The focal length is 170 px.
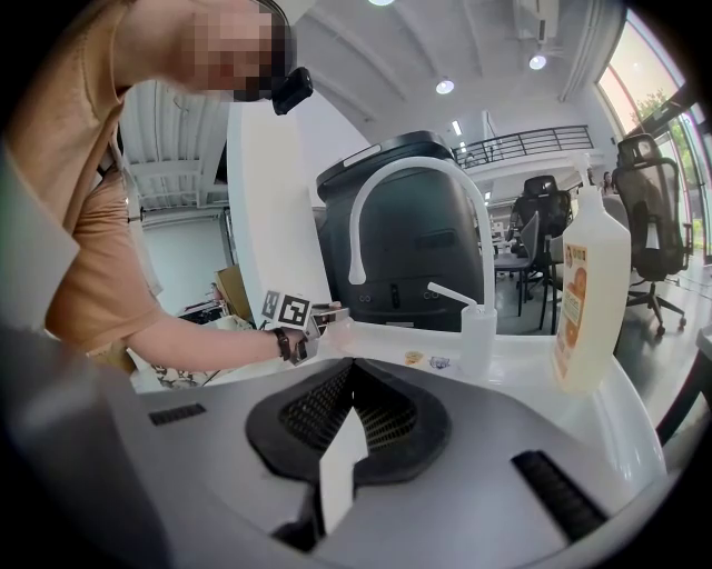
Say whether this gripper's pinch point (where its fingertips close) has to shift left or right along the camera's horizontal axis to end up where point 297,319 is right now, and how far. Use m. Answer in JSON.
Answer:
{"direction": "left", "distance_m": 0.105}

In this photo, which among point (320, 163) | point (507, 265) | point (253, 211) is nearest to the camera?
point (253, 211)

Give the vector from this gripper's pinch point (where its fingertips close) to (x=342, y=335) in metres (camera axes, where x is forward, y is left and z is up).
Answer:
(0.310, 0.031, -0.085)

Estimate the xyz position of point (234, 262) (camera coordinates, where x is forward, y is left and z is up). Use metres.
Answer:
(1.885, 1.576, 0.229)

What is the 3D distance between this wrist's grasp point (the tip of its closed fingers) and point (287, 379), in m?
0.042

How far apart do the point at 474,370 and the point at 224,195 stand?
393.7 cm

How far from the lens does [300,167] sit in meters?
0.540

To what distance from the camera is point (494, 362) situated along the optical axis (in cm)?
23.7

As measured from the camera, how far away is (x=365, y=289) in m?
0.609

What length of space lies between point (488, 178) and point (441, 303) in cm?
490.3

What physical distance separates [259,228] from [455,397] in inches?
20.93

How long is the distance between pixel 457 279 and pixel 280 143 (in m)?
0.746

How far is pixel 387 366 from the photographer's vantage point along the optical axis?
93 millimetres

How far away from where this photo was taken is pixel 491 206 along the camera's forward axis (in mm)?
3917

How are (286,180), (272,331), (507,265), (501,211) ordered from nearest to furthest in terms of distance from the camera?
1. (272,331)
2. (286,180)
3. (507,265)
4. (501,211)

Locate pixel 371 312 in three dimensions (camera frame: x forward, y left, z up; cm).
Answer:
(61.6, -5.1, -11.9)

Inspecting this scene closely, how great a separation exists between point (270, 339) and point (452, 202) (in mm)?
578

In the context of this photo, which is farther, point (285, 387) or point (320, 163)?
point (320, 163)

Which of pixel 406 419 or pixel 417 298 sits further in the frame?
pixel 417 298

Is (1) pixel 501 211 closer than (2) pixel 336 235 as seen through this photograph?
No

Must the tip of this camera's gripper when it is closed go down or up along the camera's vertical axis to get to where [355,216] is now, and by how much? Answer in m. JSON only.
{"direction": "up", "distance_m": 0.158}

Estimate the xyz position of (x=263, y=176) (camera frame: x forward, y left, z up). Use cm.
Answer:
(43.2, 28.9, 32.2)

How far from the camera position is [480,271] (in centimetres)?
46.6

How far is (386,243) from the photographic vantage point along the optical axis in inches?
20.96

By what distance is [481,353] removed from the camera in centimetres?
21.9

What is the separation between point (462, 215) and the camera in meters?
0.437

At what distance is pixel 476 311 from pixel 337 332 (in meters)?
0.310
